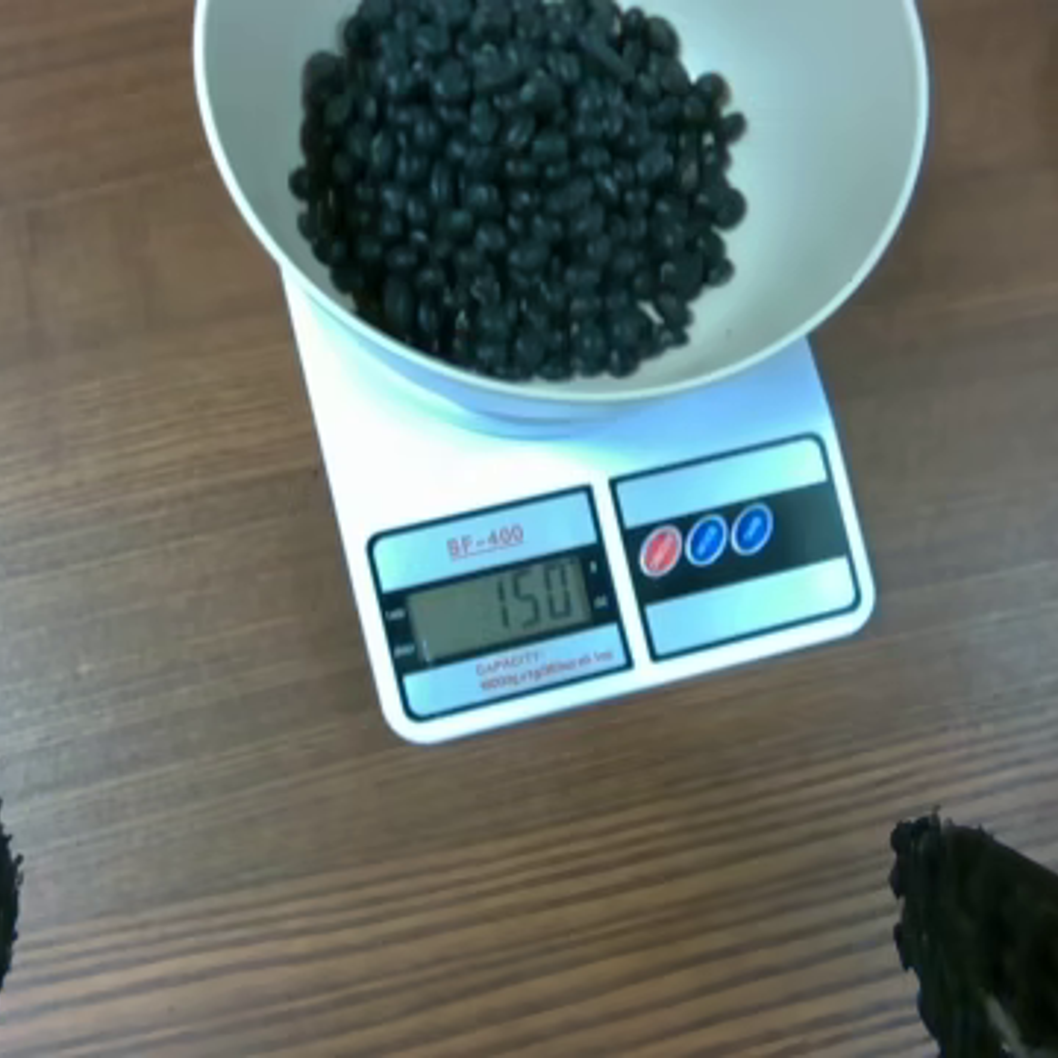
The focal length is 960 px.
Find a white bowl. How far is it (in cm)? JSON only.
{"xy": [818, 60], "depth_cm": 25.3}
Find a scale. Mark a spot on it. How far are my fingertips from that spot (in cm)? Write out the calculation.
Where the fingertips would meet: at (471, 869), depth ≈ 9.5 cm
Scale: at (609, 559), depth ≈ 28.0 cm
Forward = object depth - fingertip depth = 28.0 - 9.5 = 18.5 cm
Right of the fingertips ≈ 3.9 cm
Down from the fingertips ≈ -2.5 cm
Distance = √(forward² + right² + down²) = √(18.5² + 3.9² + (-2.5)²) = 19.1 cm
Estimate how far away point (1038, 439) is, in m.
0.318
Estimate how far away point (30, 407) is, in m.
0.296
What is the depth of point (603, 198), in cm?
26.0
